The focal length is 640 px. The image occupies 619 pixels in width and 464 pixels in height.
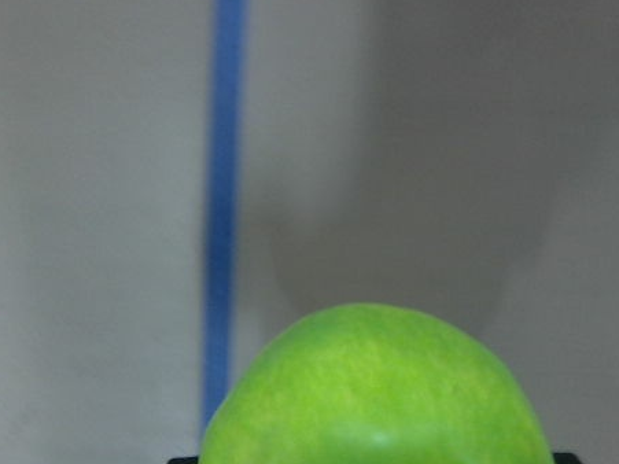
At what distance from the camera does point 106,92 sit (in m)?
0.207

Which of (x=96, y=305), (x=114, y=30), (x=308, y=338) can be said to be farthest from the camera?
(x=96, y=305)

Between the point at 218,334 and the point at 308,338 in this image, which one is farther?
the point at 218,334

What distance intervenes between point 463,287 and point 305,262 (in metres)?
0.056

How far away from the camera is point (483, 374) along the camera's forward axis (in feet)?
0.457

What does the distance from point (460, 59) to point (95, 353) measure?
16.0 cm

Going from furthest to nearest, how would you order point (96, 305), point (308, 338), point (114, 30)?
point (96, 305)
point (114, 30)
point (308, 338)

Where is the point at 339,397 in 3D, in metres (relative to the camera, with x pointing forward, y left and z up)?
(0.124, -0.006, -0.032)

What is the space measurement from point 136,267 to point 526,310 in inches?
5.42

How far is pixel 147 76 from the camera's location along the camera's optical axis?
206 mm

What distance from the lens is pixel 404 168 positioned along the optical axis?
8.40 inches

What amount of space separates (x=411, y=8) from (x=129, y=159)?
10.3cm

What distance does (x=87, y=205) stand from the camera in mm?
215

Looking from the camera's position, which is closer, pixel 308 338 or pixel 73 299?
pixel 308 338

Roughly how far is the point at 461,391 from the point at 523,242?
0.106 meters

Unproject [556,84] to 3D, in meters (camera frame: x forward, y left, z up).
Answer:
(0.208, -0.081, 0.048)

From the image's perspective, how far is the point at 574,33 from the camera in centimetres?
20.5

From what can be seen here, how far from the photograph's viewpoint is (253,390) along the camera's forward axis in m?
0.135

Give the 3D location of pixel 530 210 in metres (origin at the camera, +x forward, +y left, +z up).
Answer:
(0.217, -0.076, 0.007)

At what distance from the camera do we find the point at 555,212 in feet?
0.713

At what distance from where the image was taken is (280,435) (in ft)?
0.405

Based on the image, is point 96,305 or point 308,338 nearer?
point 308,338
